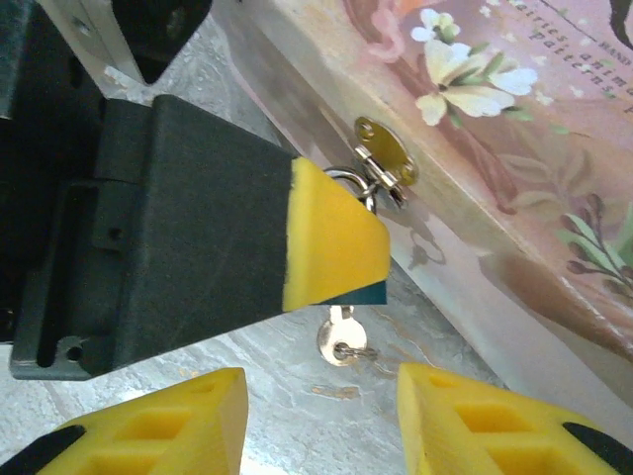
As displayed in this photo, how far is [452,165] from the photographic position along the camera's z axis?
0.097m

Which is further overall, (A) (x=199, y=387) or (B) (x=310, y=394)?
(B) (x=310, y=394)

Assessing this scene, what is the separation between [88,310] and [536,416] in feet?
0.278

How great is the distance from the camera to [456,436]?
6.0cm

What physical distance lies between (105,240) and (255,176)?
0.034m

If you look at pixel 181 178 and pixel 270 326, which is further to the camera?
pixel 270 326

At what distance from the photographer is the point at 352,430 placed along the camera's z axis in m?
0.189

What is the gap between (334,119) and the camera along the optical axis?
0.429ft

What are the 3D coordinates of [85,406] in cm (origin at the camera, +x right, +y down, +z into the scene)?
(-13.2, 9.6, 21.6)

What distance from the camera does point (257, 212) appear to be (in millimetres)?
85

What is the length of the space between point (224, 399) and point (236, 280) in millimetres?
23

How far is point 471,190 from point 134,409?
8.8 centimetres

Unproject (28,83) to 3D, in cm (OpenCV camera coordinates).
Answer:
(-5.1, -2.7, 6.7)

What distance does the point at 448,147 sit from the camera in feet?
0.325

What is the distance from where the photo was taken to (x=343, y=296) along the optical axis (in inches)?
4.16

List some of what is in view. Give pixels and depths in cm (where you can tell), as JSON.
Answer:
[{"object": "metal hasp", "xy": [381, 154], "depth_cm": 11.8}, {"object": "key", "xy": [338, 342]}, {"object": "thin wire ring", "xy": [357, 350]}, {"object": "padlock", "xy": [364, 294]}]

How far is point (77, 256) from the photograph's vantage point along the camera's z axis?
0.249 feet

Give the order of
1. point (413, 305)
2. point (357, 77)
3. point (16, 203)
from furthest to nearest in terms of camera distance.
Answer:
point (413, 305)
point (357, 77)
point (16, 203)
